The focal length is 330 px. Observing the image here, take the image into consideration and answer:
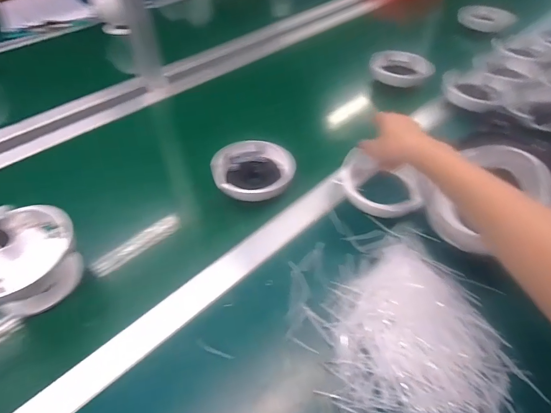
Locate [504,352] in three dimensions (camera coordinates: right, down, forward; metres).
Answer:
(0.245, 0.156, 0.386)

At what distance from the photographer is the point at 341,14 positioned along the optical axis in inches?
42.27

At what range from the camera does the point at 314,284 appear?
42.6cm

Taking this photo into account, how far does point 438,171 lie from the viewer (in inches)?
14.33

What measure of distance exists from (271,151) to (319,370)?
325mm

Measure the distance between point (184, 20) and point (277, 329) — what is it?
1.24 metres

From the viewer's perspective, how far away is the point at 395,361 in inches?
14.50

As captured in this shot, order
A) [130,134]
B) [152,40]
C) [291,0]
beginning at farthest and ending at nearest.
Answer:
[291,0]
[130,134]
[152,40]

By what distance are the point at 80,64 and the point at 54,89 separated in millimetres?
105

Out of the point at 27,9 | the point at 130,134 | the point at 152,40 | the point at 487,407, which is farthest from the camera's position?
the point at 27,9

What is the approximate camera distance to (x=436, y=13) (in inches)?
48.44

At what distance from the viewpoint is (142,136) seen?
0.87 metres

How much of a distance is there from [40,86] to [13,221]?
2.278 feet

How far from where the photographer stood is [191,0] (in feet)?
3.92

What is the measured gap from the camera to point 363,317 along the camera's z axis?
0.40m

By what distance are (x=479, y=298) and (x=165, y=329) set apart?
0.38 m

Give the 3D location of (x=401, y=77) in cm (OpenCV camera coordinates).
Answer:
(26.7, -27.8, 72.1)

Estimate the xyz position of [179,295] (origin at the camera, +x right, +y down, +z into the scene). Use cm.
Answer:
(-12.0, 11.0, 41.7)

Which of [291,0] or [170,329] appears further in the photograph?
[291,0]

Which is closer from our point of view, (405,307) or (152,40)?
(405,307)

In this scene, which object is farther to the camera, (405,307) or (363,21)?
(363,21)

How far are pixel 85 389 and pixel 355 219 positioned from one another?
389 millimetres

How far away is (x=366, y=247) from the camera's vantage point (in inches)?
18.30
